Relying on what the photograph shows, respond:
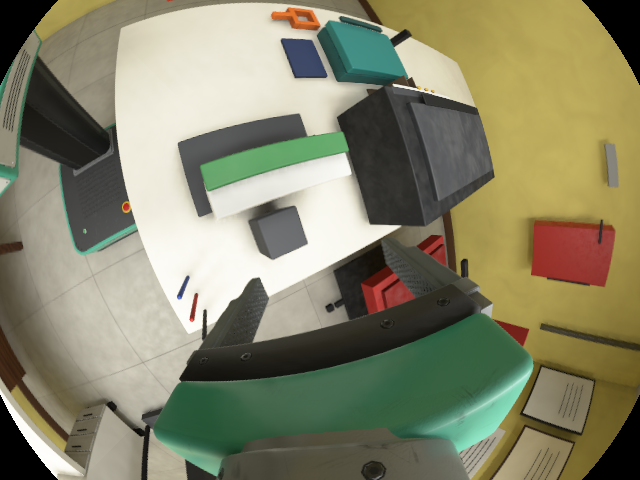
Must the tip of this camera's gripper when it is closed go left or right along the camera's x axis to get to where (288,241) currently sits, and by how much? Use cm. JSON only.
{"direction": "left", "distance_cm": 5.7}

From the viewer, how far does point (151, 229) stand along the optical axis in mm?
330

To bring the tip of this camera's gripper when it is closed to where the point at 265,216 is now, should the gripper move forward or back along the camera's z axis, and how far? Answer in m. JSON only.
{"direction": "forward", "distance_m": 0.162}

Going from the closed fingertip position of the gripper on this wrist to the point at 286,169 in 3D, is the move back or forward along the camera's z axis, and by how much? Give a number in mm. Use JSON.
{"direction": "forward", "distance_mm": 100}

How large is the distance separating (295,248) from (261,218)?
80 mm

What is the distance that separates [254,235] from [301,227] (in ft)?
0.344

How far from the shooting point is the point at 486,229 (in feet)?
5.410

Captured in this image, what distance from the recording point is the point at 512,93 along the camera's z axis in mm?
901

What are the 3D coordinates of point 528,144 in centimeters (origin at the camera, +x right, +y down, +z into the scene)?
(165.1, -75.6, 99.3)

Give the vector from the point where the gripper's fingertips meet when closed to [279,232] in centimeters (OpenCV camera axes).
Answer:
(-7.1, -4.0, 17.4)

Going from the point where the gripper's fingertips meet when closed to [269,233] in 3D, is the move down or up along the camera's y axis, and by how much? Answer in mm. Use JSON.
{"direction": "up", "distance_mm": 38}

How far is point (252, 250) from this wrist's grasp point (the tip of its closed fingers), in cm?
29.0

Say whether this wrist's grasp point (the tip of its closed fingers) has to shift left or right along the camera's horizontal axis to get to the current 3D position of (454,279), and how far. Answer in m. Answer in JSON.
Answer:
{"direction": "right", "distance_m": 0.061}

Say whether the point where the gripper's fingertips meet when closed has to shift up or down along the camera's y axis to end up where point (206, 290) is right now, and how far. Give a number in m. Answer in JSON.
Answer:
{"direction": "down", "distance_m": 0.077}

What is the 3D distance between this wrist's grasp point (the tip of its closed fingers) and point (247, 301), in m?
0.070

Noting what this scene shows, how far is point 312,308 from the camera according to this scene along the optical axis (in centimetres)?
137.2

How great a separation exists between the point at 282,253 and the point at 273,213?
0.229 feet

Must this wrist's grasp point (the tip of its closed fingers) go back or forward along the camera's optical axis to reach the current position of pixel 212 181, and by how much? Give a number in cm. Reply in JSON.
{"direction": "forward", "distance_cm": 4.5}

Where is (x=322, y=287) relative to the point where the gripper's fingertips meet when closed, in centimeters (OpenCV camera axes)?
(1.4, 28.8, 121.3)

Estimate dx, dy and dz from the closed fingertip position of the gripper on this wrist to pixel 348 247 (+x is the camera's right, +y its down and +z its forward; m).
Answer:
(0.071, -0.008, 0.366)
